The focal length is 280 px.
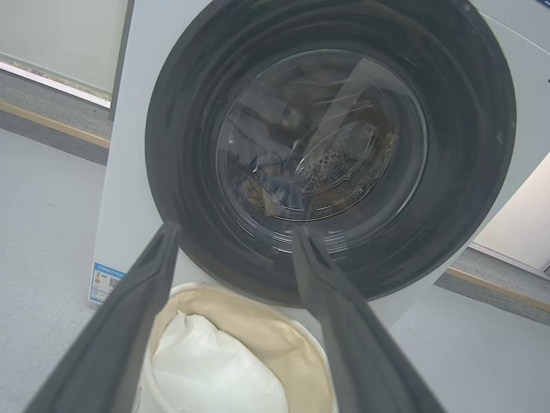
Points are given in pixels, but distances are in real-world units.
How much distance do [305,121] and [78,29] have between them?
1.336 m

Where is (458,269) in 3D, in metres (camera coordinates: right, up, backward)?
(0.844, -0.294, -1.399)

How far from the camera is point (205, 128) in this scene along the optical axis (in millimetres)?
404

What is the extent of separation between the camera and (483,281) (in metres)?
1.432

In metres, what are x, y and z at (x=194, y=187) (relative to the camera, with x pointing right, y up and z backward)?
(-0.124, 0.028, -0.421)

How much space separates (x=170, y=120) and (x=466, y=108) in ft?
1.250

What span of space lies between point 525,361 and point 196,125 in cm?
150.8

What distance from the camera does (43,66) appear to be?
1200mm

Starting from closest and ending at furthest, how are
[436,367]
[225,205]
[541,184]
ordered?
[225,205]
[436,367]
[541,184]

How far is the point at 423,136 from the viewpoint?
1.412 ft

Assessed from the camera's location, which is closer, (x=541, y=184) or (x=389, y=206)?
(x=389, y=206)

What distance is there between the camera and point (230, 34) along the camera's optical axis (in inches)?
13.08

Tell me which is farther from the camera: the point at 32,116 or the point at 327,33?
the point at 32,116

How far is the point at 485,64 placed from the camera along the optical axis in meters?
0.337

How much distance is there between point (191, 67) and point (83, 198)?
78.7 centimetres

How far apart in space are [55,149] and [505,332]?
207.3 centimetres

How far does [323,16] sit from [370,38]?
0.212 ft

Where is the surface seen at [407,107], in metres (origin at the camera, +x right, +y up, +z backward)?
(0.185, 0.139, -0.413)

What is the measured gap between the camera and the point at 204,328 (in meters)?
0.534

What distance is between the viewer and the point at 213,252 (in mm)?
454

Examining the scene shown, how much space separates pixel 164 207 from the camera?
16.62 inches

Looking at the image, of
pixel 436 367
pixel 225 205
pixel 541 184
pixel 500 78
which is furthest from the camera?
pixel 541 184

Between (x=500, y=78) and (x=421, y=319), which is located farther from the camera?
(x=421, y=319)
